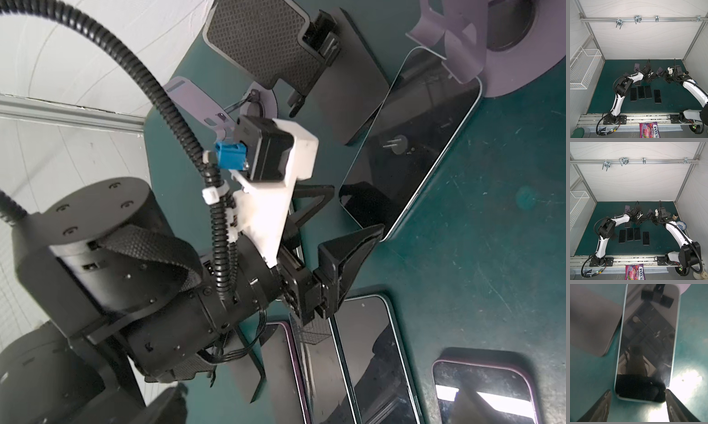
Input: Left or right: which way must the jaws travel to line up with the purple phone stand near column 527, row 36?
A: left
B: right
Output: B
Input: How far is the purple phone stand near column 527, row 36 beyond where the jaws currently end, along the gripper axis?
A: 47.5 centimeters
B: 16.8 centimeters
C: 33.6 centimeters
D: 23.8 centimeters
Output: B
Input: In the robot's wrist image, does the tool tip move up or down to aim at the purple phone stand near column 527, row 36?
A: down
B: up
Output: B
